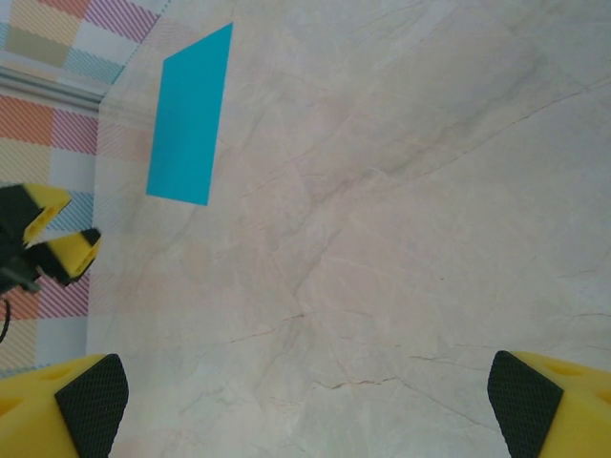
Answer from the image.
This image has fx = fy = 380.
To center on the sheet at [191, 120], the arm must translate left.
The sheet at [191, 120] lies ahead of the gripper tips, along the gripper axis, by 379 mm.
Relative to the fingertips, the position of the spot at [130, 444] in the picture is lower.
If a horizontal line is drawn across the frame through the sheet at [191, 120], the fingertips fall below it.
